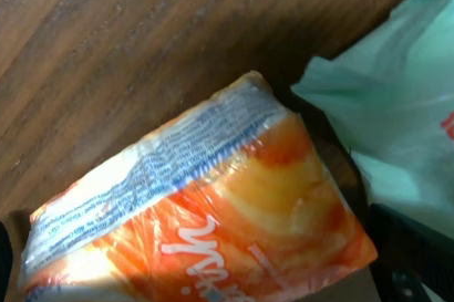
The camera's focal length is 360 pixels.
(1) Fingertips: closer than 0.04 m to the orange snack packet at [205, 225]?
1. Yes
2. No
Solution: 1. Yes
